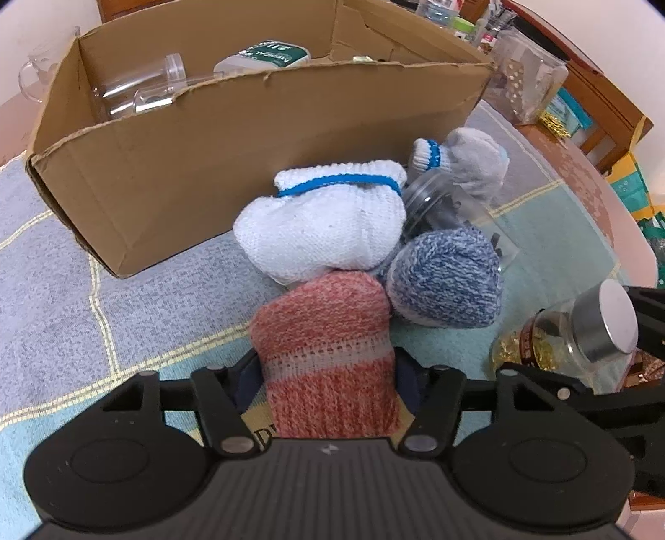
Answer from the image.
<question>Is the blue sock seen at (445,277) less than 2 in away from where the picture was taken? True or false?</question>
<answer>false</answer>
<question>Is the gold jar seen at (585,333) less than 2 in away from where the picture was taken? True or false?</question>
<answer>false</answer>
<question>Is the box seen at (232,135) less than 2 in away from where the picture was taken? True or false?</question>
<answer>false</answer>
<question>Is the green-labelled bottle seen at (266,58) less than 13 in away from where the picture was taken? True or false?</question>
<answer>true</answer>
<question>Is the white sock seen at (319,232) less than 10 in away from where the picture was taken? True or false?</question>
<answer>true</answer>
<question>Is the yellow card seen at (260,428) less than 9.5 in away from where the picture was taken? True or false?</question>
<answer>true</answer>
<question>Estimate the distance from the camera to the spot at pixel (593,348). Round it.</question>
<answer>Estimated at 4 in.</answer>
